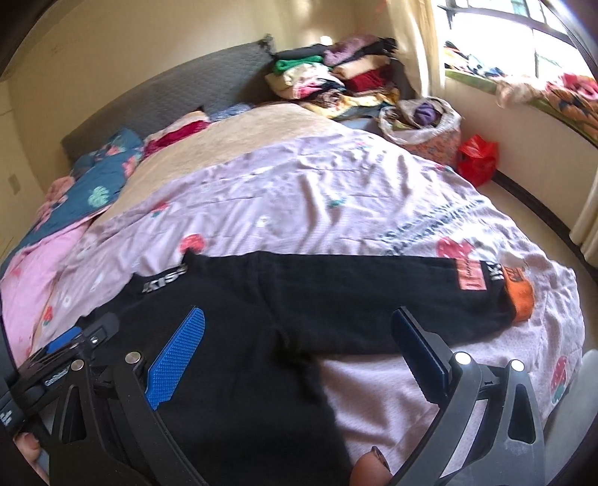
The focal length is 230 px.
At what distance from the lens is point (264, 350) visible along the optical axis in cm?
22.8

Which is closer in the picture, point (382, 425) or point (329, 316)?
point (382, 425)

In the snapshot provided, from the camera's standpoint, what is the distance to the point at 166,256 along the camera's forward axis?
1.322ft

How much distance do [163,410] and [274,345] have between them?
16.7 centimetres

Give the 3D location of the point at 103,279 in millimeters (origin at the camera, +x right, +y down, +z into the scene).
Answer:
(-445, 77, 384)

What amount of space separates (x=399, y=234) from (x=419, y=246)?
0.038 m

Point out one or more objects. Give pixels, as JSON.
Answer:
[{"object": "window", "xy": [523, 33]}]

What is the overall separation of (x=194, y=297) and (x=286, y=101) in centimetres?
159.2

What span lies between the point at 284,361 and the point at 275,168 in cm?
46.5

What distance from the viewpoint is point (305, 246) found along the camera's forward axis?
346 mm

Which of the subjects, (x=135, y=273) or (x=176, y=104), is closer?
(x=135, y=273)

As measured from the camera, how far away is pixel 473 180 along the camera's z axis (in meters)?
1.086

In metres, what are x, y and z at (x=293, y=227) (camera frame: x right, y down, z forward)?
(-0.006, -0.031, 0.384)

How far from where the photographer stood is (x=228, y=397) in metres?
0.195

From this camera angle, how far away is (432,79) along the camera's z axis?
1082 millimetres

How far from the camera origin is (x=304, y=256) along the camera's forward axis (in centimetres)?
32.8

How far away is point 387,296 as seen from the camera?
0.248 m

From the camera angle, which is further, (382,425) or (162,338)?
(382,425)
